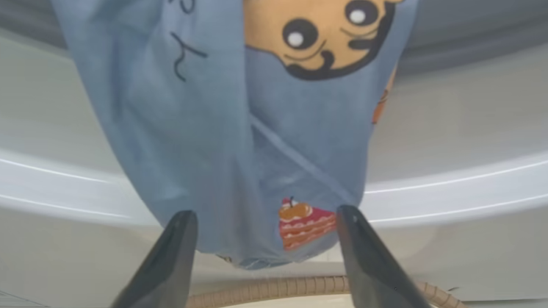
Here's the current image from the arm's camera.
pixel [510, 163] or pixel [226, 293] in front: Pixel [510, 163]
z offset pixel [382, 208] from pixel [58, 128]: 0.03 metres
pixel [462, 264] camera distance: 0.22 metres
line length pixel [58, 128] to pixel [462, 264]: 0.23 metres
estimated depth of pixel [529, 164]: 0.16 metres
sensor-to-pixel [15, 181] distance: 0.13 metres
